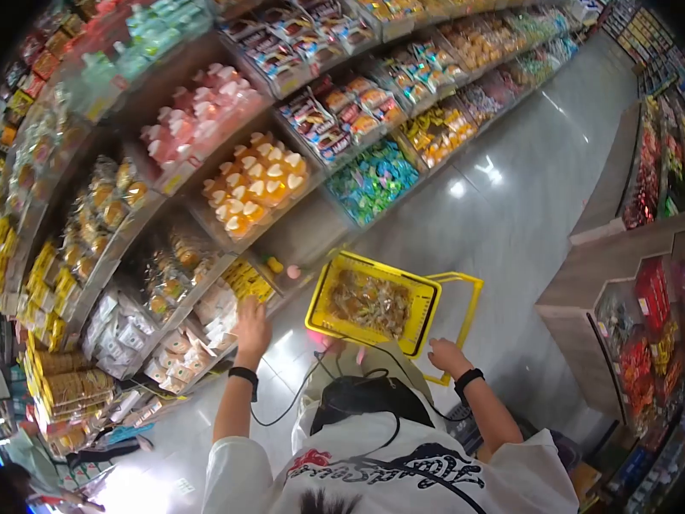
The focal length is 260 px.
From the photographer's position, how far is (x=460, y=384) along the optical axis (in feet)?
1.51

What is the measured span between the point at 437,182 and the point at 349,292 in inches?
32.98

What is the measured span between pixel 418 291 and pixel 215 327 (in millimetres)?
756

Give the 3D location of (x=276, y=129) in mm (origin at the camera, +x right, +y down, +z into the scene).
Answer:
(-180, -345, 637)

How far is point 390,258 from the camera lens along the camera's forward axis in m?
1.51

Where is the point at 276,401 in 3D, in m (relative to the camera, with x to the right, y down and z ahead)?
(-0.371, 0.801, 1.273)

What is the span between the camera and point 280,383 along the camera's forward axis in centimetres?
128.9

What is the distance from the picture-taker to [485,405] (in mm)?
368

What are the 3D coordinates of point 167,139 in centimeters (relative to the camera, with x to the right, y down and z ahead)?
(-36.6, -24.6, 42.0)

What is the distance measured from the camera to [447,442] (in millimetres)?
338

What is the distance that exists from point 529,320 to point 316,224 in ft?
4.21

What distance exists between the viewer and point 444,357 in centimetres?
52.5

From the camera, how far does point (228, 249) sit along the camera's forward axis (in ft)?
1.92

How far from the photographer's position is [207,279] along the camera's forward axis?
58.9 cm

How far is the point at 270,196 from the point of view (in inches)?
23.70

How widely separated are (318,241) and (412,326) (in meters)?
0.48

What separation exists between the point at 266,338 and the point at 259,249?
1.420 ft

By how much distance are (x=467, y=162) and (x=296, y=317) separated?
141.8 centimetres
